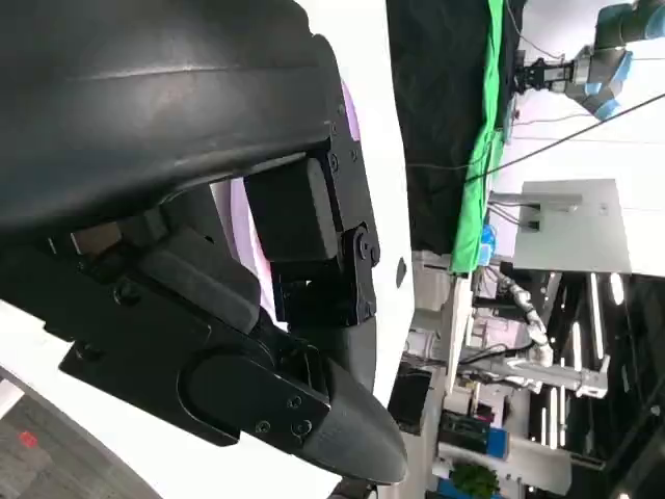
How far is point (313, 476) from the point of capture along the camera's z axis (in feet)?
1.498

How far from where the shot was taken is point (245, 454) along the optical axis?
0.315 metres

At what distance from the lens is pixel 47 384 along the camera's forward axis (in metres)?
0.169

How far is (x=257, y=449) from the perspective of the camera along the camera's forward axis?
33.4 centimetres

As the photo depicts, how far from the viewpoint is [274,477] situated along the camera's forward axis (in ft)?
1.202
